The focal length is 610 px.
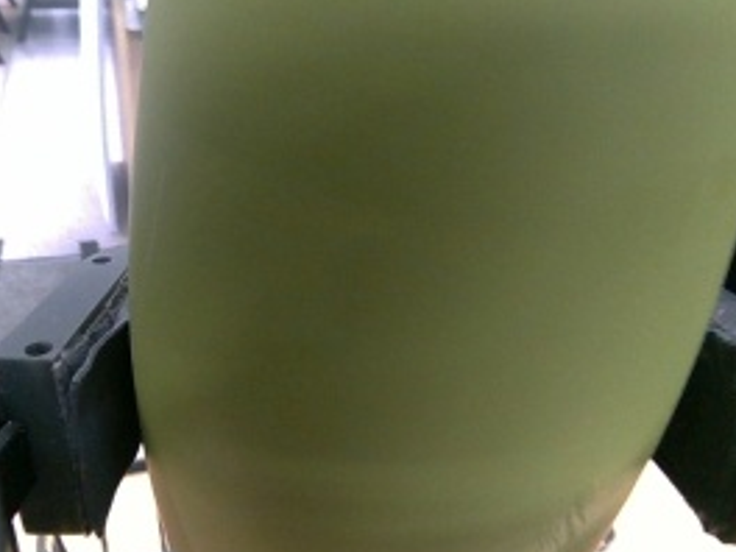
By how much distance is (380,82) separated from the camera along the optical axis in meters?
0.048

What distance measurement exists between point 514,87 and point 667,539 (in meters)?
0.414

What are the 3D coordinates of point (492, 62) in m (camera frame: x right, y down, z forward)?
(0.009, -0.016, 0.047)

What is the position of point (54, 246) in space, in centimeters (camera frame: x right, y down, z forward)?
(-86.5, -8.0, 159.2)

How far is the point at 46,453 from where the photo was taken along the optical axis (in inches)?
2.68

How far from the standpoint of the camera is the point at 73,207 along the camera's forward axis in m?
1.755

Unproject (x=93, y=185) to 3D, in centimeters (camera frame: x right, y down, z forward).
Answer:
(-88.5, -29.2, 187.2)

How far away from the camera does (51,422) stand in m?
0.067

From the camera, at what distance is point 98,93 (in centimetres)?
196.2

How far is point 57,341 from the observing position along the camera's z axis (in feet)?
0.226

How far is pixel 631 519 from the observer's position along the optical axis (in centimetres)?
39.0

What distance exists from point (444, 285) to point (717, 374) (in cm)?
4.6

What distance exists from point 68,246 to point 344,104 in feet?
5.777

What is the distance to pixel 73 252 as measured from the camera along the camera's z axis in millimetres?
1581

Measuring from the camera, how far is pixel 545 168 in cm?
5.1

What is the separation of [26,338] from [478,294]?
0.172ft

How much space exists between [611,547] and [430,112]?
394 mm
